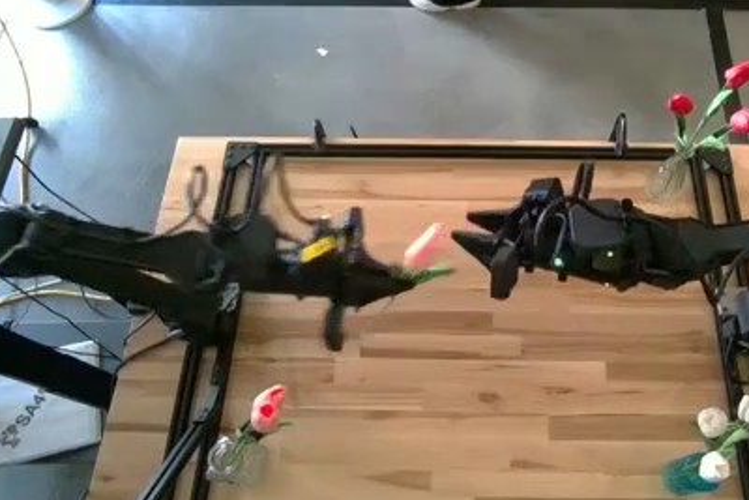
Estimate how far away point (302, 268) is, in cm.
70.5
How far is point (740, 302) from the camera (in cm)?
92.6
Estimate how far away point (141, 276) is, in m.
0.855
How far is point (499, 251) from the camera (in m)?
0.650
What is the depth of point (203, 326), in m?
0.908
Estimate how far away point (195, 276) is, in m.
0.705
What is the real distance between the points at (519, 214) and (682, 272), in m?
0.203
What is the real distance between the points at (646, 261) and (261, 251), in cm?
41.3
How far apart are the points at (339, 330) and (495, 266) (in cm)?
18.8
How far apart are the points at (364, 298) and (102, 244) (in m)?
0.311
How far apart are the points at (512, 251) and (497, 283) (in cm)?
3.8
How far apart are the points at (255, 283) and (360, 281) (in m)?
0.126
